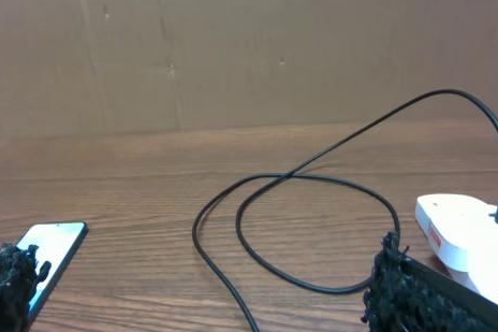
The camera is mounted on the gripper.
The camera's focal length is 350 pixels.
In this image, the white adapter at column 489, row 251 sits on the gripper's right.
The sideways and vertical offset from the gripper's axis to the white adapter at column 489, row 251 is 8.4 inches to the right and 4.5 inches down.
